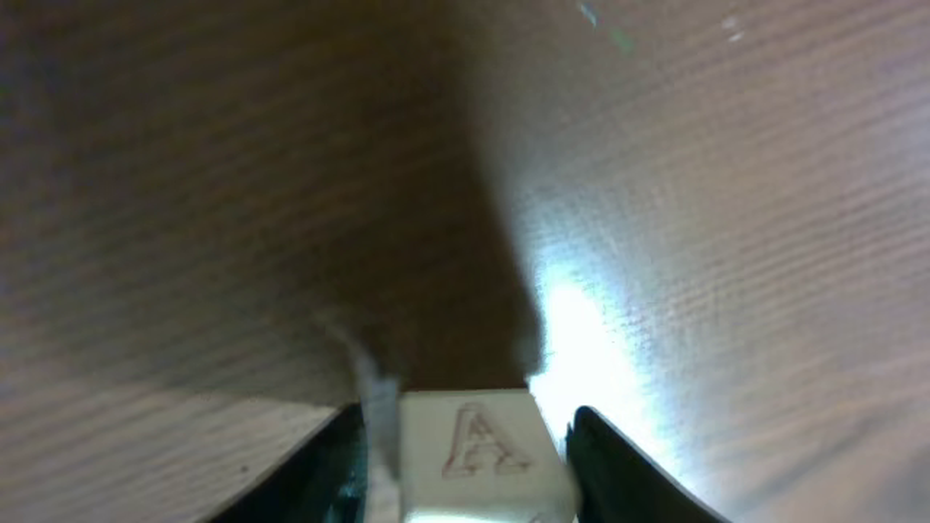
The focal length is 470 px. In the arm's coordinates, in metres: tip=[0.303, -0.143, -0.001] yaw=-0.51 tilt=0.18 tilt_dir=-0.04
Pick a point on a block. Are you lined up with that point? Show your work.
Block: at (486, 474)
Going straight down, the gripper lands at: (463, 429)
Error right in the picture ≈ 0.002 m
Error up in the picture ≈ 0.003 m
Picture right, in the arm's axes = (cos(yaw), sin(yaw)) = (cos(-0.51), sin(-0.51)) = (0.873, -0.488)
Picture up, in the arm's axes = (-sin(yaw), cos(yaw)) = (0.488, 0.873)
Move = error right × picture right + error up × picture up = 0.002 × (0.873, -0.488) + 0.003 × (0.488, 0.873) = (0.003, 0.002) m
New position = tip + move = (0.303, -0.143) + (0.003, 0.002) = (0.306, -0.141) m
Distance to move = √(0.003² + 0.002²) = 0.004 m
Lined up (within 0.02 m)? 0.004 < 0.02, so yes
